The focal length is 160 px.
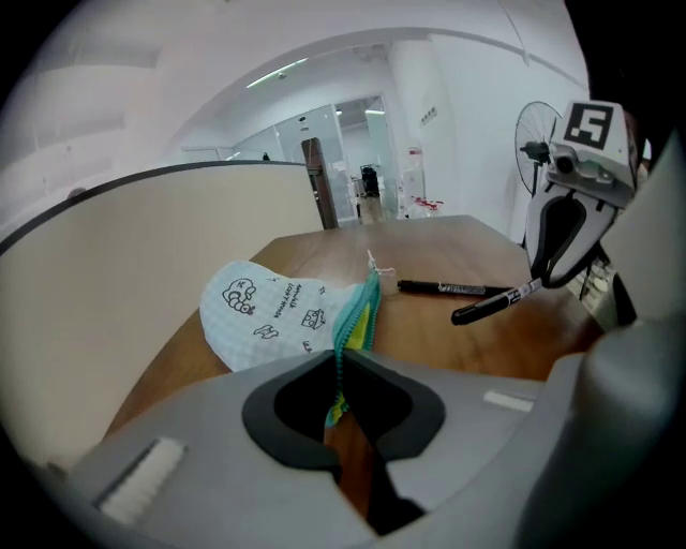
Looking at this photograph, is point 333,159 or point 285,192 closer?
point 285,192

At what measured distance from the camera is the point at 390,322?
5.94 inches

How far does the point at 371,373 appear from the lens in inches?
2.83

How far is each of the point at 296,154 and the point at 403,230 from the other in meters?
3.667

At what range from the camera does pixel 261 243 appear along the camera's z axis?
17.79 inches

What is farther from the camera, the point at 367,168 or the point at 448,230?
the point at 367,168

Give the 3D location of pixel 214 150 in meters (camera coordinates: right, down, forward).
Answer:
(-2.694, -2.634, 2.460)

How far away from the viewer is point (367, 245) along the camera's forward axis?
1.021 feet

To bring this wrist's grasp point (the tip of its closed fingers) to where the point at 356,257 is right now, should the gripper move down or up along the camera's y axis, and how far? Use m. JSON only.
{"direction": "up", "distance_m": 0.078}

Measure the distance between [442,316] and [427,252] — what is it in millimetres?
135

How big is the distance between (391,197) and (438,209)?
7.233ft

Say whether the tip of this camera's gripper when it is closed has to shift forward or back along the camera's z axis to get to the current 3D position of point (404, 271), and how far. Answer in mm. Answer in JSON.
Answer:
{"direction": "forward", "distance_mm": 103}

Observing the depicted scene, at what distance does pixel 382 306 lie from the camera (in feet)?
0.562

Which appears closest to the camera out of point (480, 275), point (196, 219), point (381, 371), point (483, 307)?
point (381, 371)

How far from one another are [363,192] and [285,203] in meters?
3.714

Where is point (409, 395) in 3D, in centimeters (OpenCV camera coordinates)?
(2.7, 4.7, 5.0)

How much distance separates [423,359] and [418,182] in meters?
2.629

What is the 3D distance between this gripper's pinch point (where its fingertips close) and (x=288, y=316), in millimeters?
64

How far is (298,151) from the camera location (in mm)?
2876

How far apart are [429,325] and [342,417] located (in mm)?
110

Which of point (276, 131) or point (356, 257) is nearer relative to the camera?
point (356, 257)

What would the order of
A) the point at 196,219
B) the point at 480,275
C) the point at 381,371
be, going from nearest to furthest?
the point at 381,371 → the point at 480,275 → the point at 196,219

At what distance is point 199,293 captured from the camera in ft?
0.839

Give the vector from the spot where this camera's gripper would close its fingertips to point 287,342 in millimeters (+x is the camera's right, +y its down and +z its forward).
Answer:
(-52, 7, 18)

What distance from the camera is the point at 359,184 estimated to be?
12.201 ft

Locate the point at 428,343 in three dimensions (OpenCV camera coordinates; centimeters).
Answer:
(7.6, 6.1, 12.2)

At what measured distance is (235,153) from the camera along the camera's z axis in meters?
2.893
